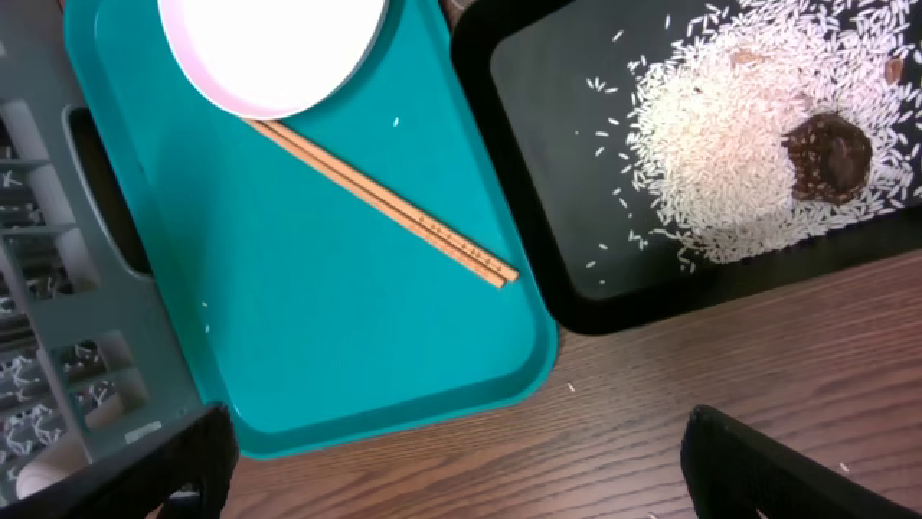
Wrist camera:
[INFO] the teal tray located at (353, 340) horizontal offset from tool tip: left by 77 millimeters
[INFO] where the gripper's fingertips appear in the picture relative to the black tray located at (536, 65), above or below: below
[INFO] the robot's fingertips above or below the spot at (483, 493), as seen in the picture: above
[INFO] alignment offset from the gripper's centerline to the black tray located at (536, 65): right by 45 millimeters, up by 60 millimeters
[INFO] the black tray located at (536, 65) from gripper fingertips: 233 millimeters
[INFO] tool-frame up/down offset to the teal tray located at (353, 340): down by 127 millimeters
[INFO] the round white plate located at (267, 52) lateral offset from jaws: left by 135 millimeters
